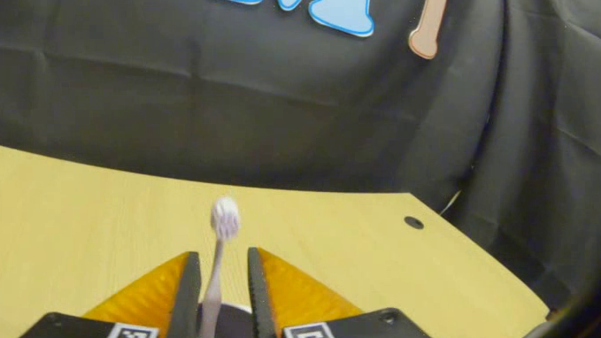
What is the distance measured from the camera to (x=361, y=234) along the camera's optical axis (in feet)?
1.59

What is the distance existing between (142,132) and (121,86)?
0.11m

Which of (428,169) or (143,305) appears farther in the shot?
(428,169)

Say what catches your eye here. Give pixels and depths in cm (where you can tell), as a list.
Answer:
- pale yellow wooden desktop (22, 241): 18.6 cm
- slim pale plastic toothbrush (215, 294)

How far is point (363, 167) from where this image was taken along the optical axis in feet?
2.45

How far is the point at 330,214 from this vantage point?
0.52 meters

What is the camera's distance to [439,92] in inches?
28.34

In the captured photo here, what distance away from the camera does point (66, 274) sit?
0.635 ft

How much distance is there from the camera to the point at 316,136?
24.94 inches

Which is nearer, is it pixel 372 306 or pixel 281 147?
pixel 372 306

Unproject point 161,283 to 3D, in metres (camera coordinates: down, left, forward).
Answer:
(0.056, 0.052, 0.098)

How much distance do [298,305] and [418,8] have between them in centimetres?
74.6

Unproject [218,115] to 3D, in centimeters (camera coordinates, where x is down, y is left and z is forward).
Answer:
(-11.6, 15.7, 51.7)

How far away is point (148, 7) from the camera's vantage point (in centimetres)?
35.5

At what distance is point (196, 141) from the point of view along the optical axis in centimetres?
52.8

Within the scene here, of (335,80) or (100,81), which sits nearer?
(100,81)

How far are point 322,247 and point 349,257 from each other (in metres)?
0.05

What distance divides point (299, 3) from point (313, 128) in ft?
0.99
